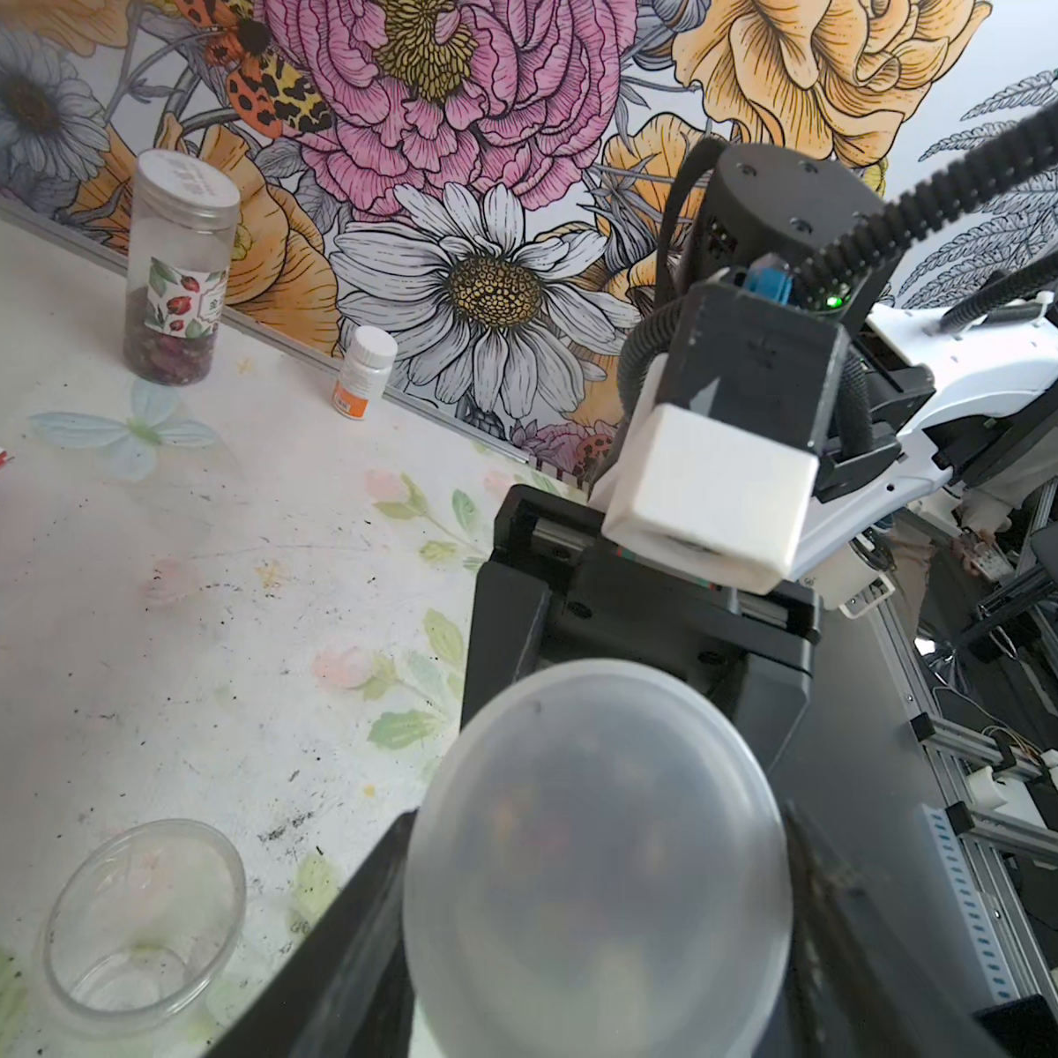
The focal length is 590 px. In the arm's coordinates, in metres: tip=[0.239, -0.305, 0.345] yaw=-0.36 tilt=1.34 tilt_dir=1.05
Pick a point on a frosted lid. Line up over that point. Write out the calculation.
Frosted lid: pixel (595, 843)
Spot straight below the gripper: (608, 848)
Offset right in the picture ~ -0.009 m
Offset up in the picture ~ -0.004 m
Picture right, in the arm's axes = (cos(yaw), sin(yaw)) = (cos(-0.36), sin(-0.36)) = (0.936, -0.352)
Picture up, in the arm's axes = (-sin(yaw), cos(yaw)) = (0.352, 0.936)
Move = offset right * picture right + offset up * picture up = -0.009 * (0.936, -0.352) + (-0.004) * (0.352, 0.936) = (-0.010, -0.001) m
New position = tip + move = (0.239, -0.305) + (-0.010, -0.001) = (0.229, -0.306) m
Length of the move = sqrt((-0.010)**2 + (-0.001)**2) = 0.010 m
Already lined up (within 0.02 m)? 0.010 < 0.02, so yes
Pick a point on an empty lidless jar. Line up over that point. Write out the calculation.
Empty lidless jar: pixel (145, 924)
Spot straight below the gripper: (608, 848)
Offset right in the picture ~ -0.062 m
Offset up in the picture ~ 0.019 m (as if seen from straight overhead; perspective puts the point's pixel below the landing spot)
Picture right, in the arm's axes = (cos(yaw), sin(yaw)) = (cos(-0.36), sin(-0.36)) = (0.936, -0.352)
Picture up, in the arm's axes = (-sin(yaw), cos(yaw)) = (0.352, 0.936)
Move = offset right * picture right + offset up * picture up = -0.062 * (0.936, -0.352) + 0.019 * (0.352, 0.936) = (-0.051, 0.040) m
New position = tip + move = (0.239, -0.305) + (-0.051, 0.040) = (0.188, -0.265) m
Length of the move = sqrt((-0.051)**2 + 0.040**2) = 0.065 m
Already lined up (within 0.02 m)? 0.065 >= 0.02, so no
